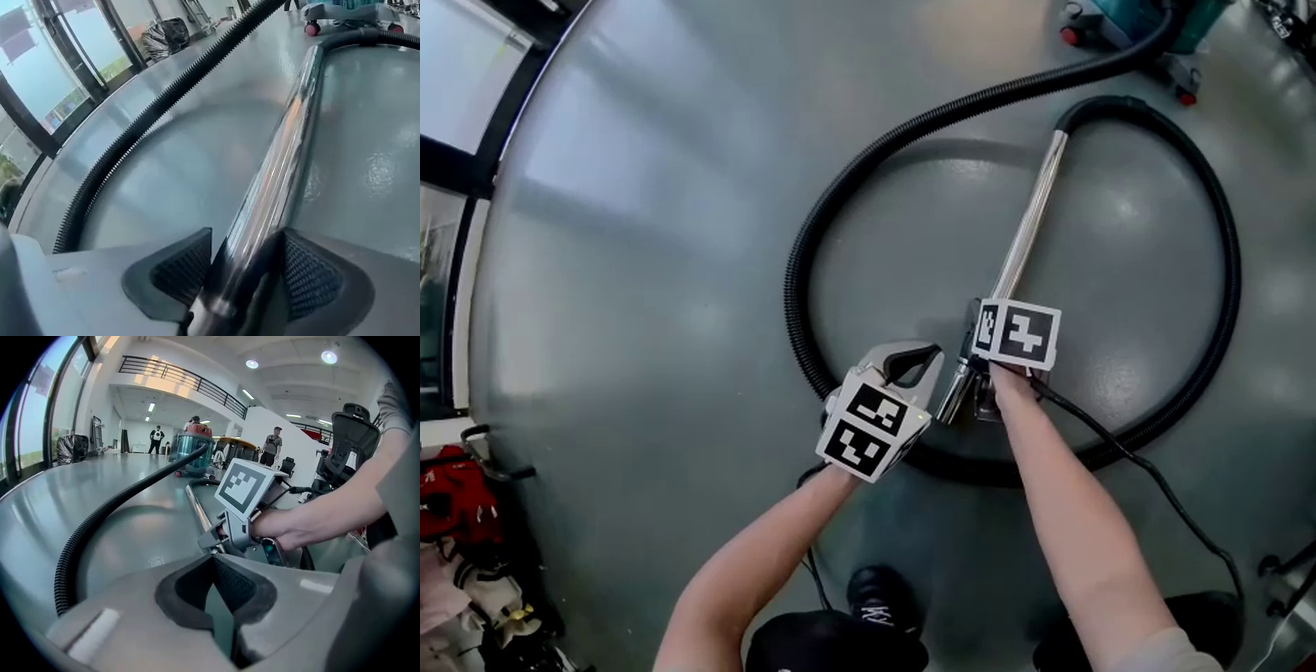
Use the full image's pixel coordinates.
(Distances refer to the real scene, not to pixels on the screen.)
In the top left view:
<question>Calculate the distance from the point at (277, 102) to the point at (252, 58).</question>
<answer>Roughly 27.7 cm in a straight line.</answer>
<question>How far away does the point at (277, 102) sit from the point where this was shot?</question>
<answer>20.4 cm.</answer>
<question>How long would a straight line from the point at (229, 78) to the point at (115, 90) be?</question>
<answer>The distance is about 204.9 cm.</answer>
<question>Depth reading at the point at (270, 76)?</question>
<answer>It's 26.1 cm away.</answer>
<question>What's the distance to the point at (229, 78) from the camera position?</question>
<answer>33.6 cm or so.</answer>
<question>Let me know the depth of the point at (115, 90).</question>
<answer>Looks like 175.6 cm.</answer>
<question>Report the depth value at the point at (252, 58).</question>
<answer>About 37.3 cm from the camera.</answer>
